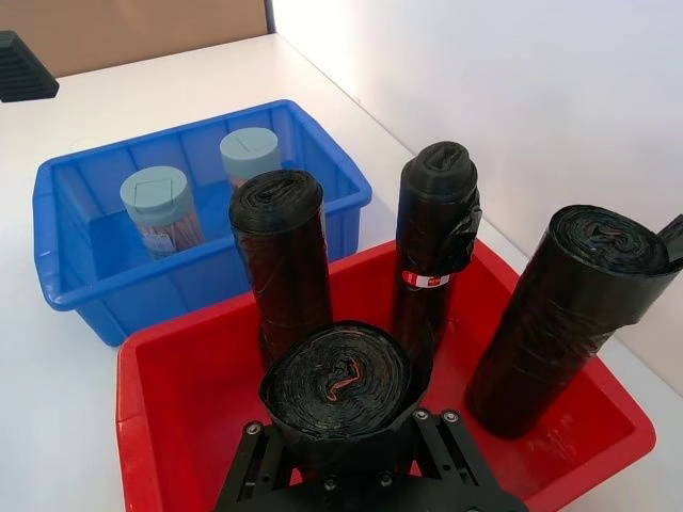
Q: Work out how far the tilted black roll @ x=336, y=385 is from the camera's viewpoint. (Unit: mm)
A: 128
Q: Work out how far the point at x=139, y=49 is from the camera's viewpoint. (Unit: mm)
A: 660
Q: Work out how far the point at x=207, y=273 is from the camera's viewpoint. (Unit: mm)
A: 310
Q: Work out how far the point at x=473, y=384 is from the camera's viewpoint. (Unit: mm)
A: 277
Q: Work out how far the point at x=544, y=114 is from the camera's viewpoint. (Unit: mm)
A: 310
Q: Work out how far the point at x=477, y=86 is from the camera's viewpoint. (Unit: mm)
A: 360
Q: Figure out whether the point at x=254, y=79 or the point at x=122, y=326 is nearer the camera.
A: point at x=122, y=326
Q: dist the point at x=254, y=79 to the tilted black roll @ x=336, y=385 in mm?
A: 587
